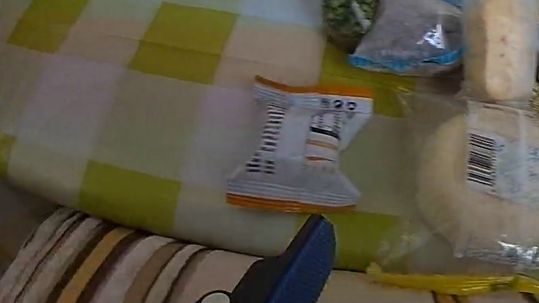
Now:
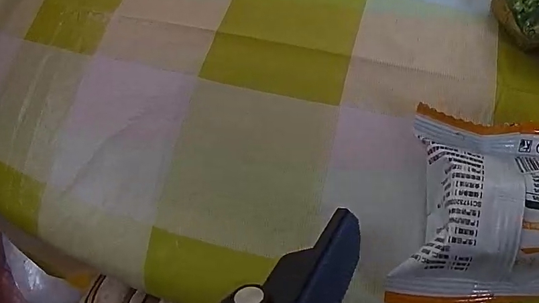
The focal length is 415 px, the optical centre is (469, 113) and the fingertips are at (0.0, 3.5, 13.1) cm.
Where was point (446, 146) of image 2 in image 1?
[271, 101]
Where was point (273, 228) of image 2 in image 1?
[162, 158]
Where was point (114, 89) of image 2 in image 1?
[69, 76]
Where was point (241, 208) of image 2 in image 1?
[144, 148]
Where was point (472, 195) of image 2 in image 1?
[276, 123]
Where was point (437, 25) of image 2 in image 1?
[286, 34]
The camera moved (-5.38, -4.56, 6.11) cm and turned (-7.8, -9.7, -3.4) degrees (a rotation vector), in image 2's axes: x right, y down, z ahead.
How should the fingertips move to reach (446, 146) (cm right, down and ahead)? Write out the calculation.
Match in image 1: (271, 101)
Lens distortion: large, but it mostly cancels out here
Without the rotation = (271, 101) rotated by (7.8, 9.7, 3.4) degrees = (352, 37)
Shift in y = 37 - 146 = -109 px
Pixels from centre = 37 - 113 = -76 px
Depth = (focal length × move down - pixels from centre × move ahead) / shift = (415 × (-4.56) - (-76) × 6.11) / (-109) = (-1892.4 - (-464.36)) / (-109) = -1428.04 / (-109) = 13.1 cm
Right of the camera = (x - centre x) × depth / focal length = (446 - 469) × 13.1 / 415 = -0.7 cm
Down from the camera = (y - centre y) × depth / focal length = (146 - 113) × 13.1 / 415 = 1.0 cm
From the fingertips = (right, down, depth) - fingertips = (-0.7, 1.0, 13.1) - (0.0, 3.5, 13.1) = (-0.7, -2.5, 0.0) cm
Between the fingers? no
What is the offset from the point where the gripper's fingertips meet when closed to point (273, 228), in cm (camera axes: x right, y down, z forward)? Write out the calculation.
Match in image 1: (162, 158)
Lens distortion: large, but it mostly cancels out here
Without the rotation = (162, 158) rotated by (7.8, 9.7, 3.4) degrees = (260, 85)
Shift in y = 85 - 228 = -143 px
Pixels from centre = 85 - 113 = -28 px
Depth = (focal length × move down - pixels from centre × move ahead) / shift = (415 × (-4.56) - (-28) × 6.11) / (-143) = (-1892.4 - (-171.08)) / (-143) = -1721.32 / (-143) = 12.0 cm
Right of the camera ≈ -6.3 cm
Down from the camera ≈ 3.7 cm
From the fingertips = (right, down, depth) - fingertips = (-6.3, 3.7, 12.0) - (0.0, 3.5, 13.1) = (-6.3, 0.2, -1.1) cm
Between the fingers? no
